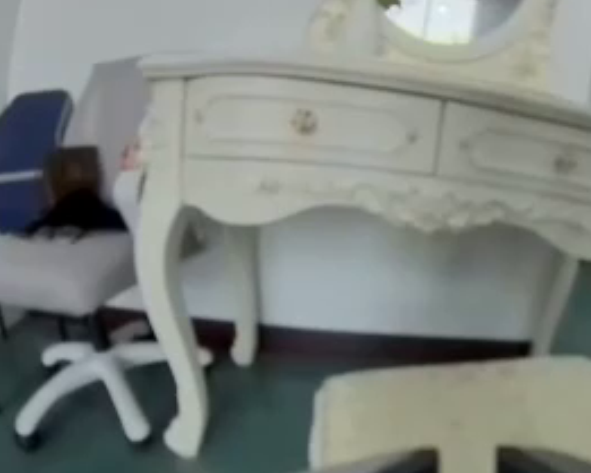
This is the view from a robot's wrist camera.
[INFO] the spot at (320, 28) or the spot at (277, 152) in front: the spot at (277, 152)
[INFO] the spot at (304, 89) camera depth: 19.8 in
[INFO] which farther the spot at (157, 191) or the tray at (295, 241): not found
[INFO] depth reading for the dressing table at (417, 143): 19.3 in
